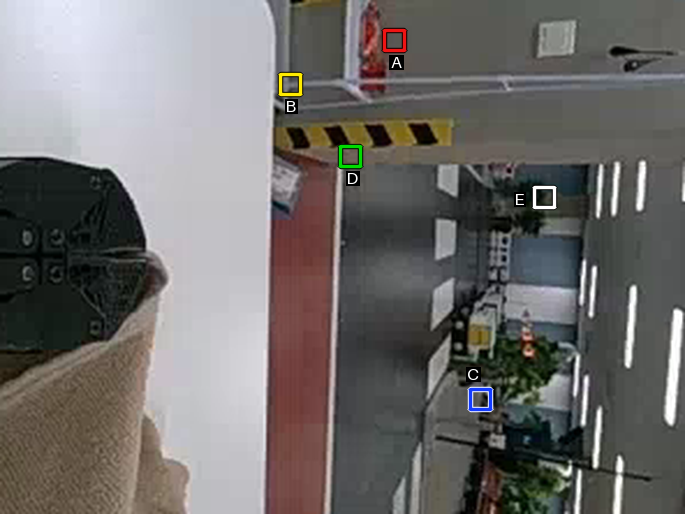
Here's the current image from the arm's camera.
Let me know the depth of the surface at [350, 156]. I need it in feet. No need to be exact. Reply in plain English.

Somewhere near 8 feet.

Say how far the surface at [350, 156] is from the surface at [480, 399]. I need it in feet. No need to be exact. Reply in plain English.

The distance is about 28 feet.

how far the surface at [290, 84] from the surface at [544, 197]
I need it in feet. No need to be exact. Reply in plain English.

40 feet

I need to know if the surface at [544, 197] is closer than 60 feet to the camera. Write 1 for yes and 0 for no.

1

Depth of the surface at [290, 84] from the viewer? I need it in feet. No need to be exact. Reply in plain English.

6 feet.

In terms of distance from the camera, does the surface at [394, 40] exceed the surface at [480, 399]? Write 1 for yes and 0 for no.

0

